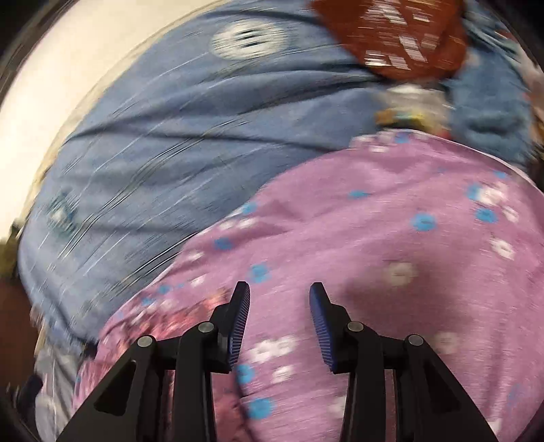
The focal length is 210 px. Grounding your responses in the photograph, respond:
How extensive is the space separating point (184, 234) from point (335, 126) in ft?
1.033

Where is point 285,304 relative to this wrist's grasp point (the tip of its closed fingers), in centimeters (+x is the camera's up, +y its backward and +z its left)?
(-3.5, -7.0, -0.8)

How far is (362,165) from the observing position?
252mm

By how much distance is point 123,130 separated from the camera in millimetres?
264

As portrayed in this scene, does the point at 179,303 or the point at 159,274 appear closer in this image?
the point at 179,303

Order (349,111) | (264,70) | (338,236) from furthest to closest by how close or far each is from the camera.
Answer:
(349,111)
(264,70)
(338,236)

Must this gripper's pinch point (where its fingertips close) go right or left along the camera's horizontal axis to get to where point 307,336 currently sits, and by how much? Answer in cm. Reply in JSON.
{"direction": "right", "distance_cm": 2.7}

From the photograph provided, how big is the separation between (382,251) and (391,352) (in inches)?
4.97

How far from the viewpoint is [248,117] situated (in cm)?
29.1

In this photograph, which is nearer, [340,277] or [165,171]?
[340,277]

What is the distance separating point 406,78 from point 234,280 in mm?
413

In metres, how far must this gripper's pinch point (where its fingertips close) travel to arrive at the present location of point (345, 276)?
0.082

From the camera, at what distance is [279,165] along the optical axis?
314mm

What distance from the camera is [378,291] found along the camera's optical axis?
0.157 meters

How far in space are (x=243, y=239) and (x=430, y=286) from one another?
0.740 feet

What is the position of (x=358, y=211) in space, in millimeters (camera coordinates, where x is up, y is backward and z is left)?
(23, -208, -88)

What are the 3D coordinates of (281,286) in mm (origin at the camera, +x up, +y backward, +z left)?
(-56, -215, -6)

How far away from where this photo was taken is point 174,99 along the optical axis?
0.246 m

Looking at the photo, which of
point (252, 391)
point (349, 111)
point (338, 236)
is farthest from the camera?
point (349, 111)

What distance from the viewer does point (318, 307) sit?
97mm

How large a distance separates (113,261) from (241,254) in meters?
0.299

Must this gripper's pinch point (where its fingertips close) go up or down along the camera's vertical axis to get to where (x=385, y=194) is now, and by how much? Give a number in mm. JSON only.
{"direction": "up", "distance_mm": 78}

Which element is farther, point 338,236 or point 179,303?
point 179,303

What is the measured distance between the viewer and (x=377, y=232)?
0.186 m

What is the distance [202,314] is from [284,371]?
5.16 inches

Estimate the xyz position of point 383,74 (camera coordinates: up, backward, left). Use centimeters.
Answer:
(27.9, -25.2, -19.0)

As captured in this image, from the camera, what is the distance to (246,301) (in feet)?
0.357
